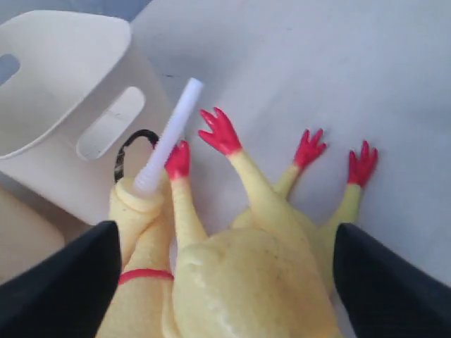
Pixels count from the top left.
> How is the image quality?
The image is somewhat soft and blurry, with even, diffuse lighting.
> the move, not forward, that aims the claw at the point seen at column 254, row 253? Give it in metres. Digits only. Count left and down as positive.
-0.013, 0.033
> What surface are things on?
A plain light grey surface
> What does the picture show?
Yellow rubber chicken toys with red feet lie beside a white plastic container, with dark gripper fingers at the bottom edges.
